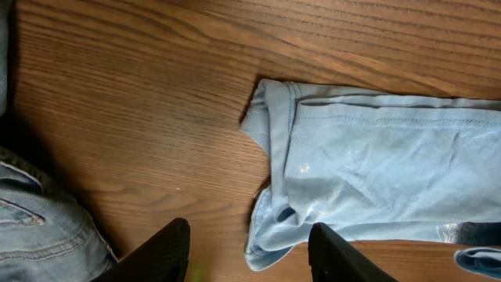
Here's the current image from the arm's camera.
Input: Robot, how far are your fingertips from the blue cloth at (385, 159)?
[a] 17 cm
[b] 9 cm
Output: a
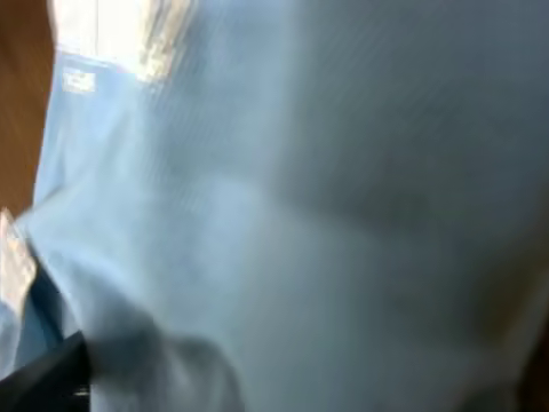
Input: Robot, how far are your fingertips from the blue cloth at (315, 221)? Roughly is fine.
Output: 4 cm
